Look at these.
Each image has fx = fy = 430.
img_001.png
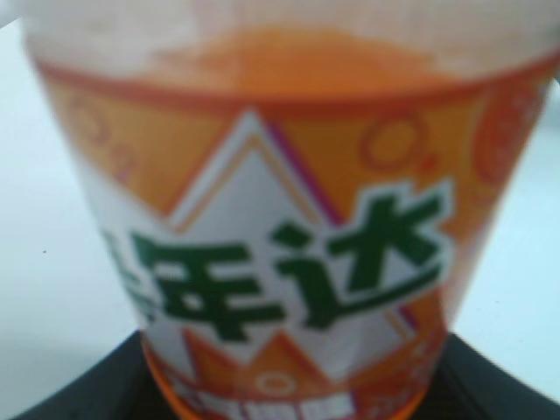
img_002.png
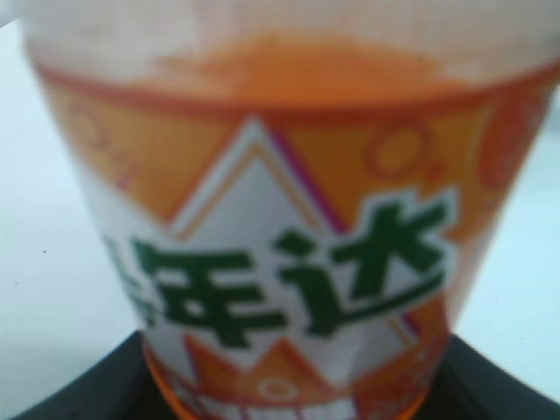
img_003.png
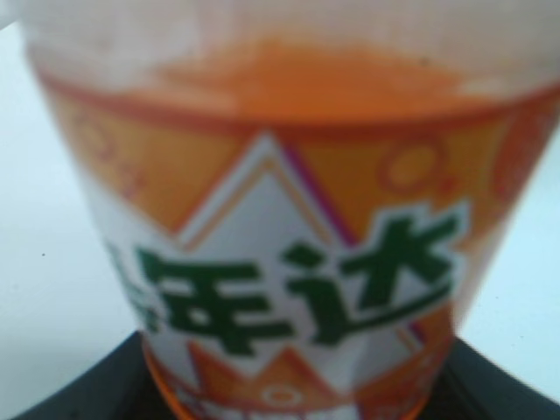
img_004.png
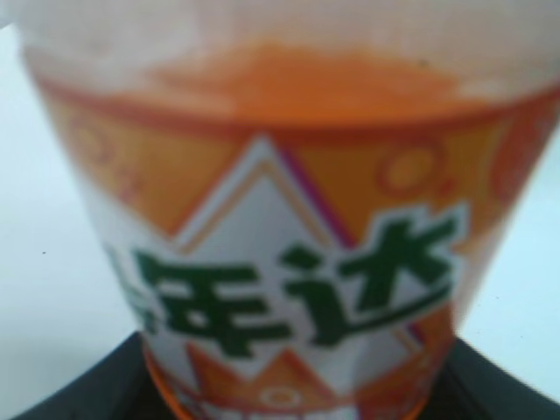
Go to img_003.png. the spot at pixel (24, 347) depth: 18.1 centimeters
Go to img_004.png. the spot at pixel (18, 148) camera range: 28.1 centimeters
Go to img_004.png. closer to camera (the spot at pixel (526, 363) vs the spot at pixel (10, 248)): the spot at pixel (526, 363)
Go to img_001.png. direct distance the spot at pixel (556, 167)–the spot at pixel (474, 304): 13.1 centimeters
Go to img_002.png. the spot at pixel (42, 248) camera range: 22.1 centimeters
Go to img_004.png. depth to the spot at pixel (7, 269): 21.1 centimeters
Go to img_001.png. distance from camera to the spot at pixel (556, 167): 27.3 centimeters
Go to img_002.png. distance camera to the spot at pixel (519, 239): 22.8 centimeters
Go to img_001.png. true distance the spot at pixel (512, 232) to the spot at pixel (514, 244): 0.9 centimeters
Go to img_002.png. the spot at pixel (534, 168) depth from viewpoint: 27.1 centimeters
